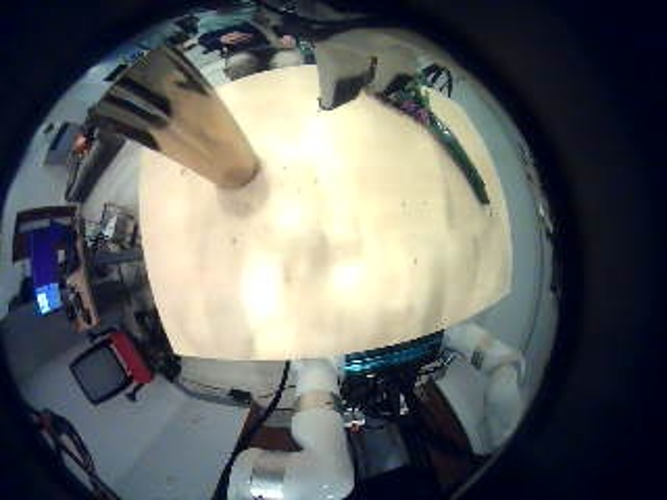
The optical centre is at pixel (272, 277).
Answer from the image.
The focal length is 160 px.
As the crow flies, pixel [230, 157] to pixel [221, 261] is 19.9 cm.
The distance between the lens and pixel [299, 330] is 31.6 cm.
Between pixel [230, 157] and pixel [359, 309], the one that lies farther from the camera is pixel [359, 309].
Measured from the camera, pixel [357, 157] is 23.0 cm away.
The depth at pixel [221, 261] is 31.8 cm.
